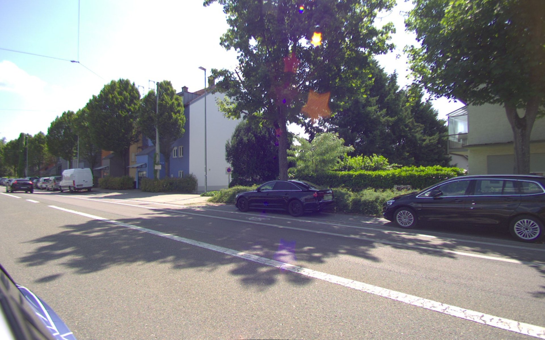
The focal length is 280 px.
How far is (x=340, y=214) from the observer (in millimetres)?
12004

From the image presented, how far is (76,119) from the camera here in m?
41.3

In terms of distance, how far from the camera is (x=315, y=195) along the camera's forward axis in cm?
1072

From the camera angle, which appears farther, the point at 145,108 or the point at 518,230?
the point at 145,108

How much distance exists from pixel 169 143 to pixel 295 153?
14.5m

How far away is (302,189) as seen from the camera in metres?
11.0

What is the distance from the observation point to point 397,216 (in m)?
8.79

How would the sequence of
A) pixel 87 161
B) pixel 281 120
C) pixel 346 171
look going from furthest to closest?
pixel 87 161 > pixel 346 171 > pixel 281 120

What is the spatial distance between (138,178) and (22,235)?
27485 mm

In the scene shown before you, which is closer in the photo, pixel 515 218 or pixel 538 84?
pixel 515 218

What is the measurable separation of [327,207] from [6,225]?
10594mm

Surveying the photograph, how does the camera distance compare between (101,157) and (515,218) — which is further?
(101,157)

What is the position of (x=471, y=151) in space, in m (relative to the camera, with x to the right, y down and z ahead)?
(11.90, -1.00, 16.55)

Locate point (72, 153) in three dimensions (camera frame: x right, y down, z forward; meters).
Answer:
(-33.37, -2.61, 48.35)

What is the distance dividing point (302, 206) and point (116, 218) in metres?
6.69

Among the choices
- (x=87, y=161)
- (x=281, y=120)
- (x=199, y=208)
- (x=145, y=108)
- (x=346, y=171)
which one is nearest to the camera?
(x=199, y=208)

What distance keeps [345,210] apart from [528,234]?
6180 mm

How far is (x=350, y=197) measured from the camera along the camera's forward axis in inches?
512

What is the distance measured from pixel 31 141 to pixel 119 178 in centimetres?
3672

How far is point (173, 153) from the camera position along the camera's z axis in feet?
108

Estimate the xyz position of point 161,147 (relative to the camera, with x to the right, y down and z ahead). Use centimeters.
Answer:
(-1081, -215, 2864)

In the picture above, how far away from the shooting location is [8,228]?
8.34 metres

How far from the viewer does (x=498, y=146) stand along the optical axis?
15.5 metres
